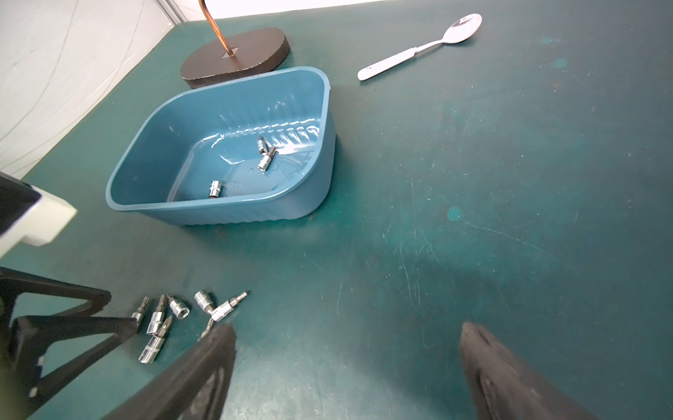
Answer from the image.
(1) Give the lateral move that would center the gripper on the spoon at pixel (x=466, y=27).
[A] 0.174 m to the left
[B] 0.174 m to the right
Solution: B
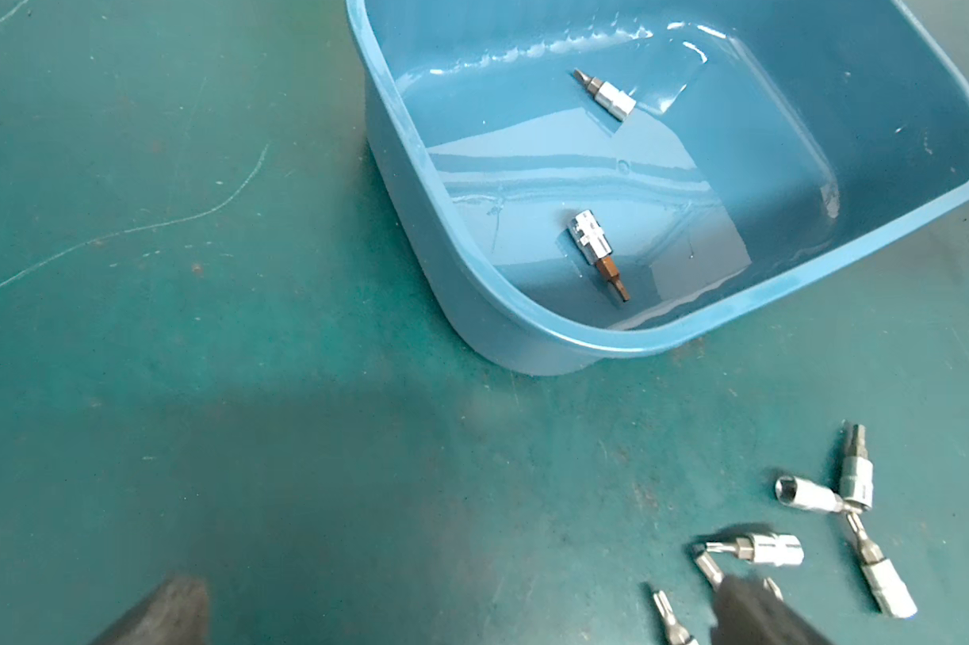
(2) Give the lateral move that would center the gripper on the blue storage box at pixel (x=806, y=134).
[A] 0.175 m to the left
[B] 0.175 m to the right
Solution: B
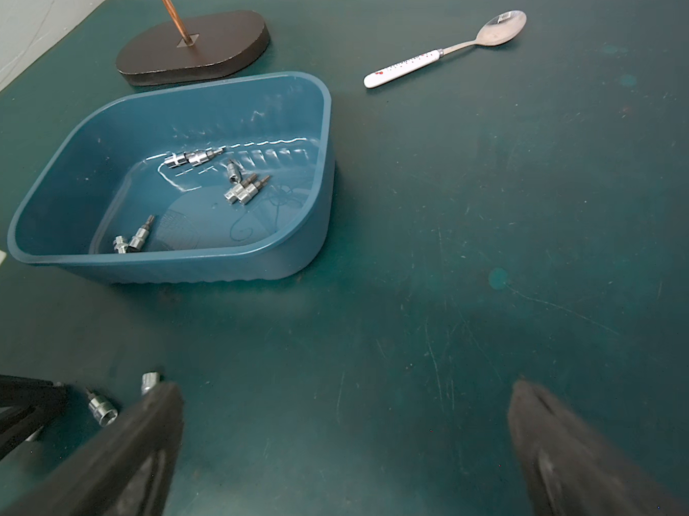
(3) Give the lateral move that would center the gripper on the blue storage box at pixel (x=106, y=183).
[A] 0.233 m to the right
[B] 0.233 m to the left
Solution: B
